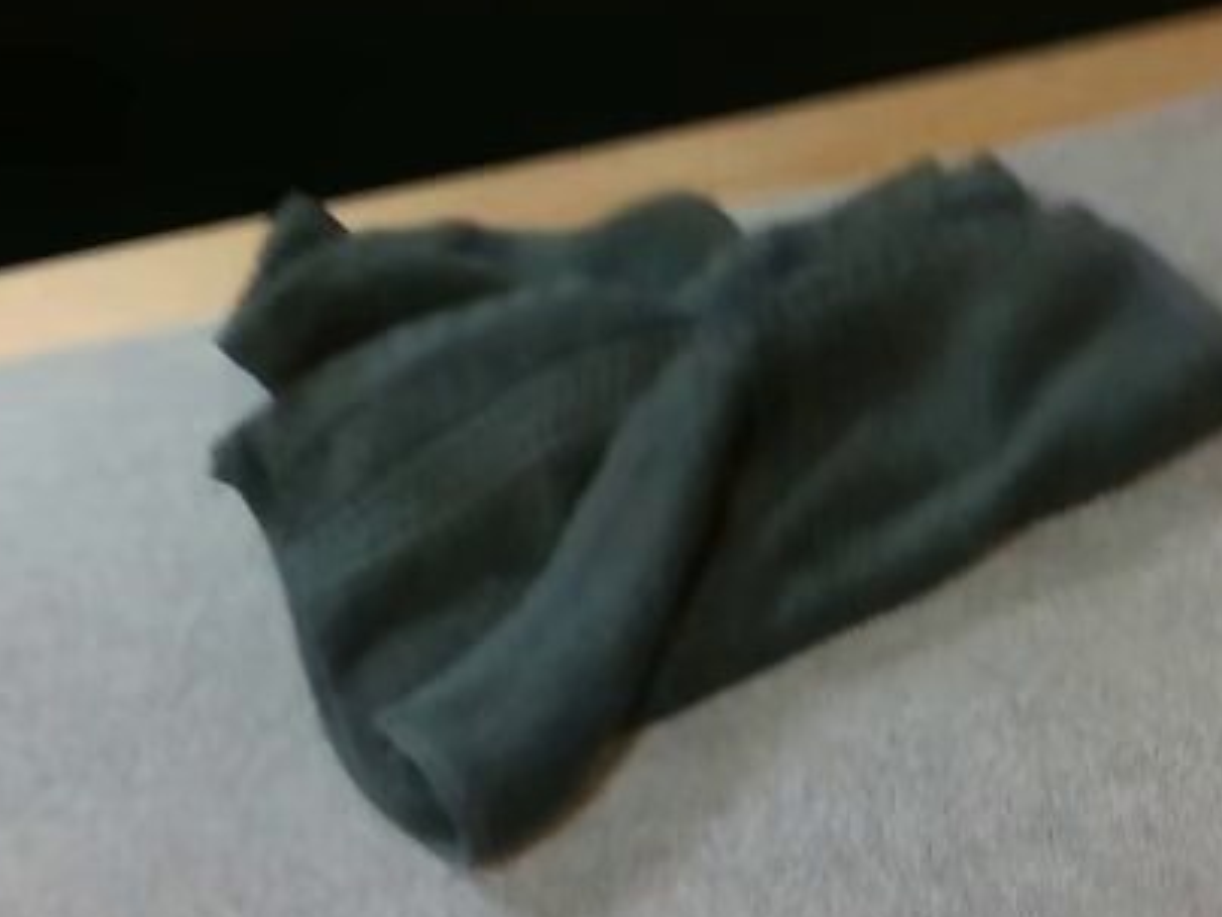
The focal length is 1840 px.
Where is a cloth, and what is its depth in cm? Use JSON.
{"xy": [564, 479], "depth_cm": 45.2}
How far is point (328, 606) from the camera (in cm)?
45.9
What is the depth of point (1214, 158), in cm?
49.0
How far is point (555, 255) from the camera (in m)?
0.49
